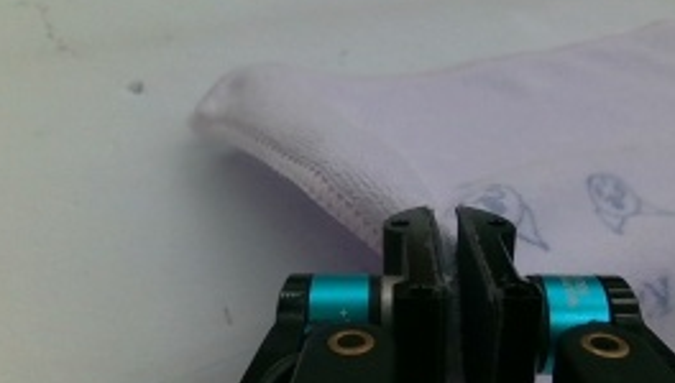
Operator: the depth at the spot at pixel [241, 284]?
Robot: About 16.1 centimetres
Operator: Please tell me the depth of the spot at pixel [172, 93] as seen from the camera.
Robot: About 21.3 centimetres
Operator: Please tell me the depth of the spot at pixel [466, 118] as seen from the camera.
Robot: About 21.8 centimetres
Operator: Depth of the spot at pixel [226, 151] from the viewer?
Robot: About 19.6 centimetres
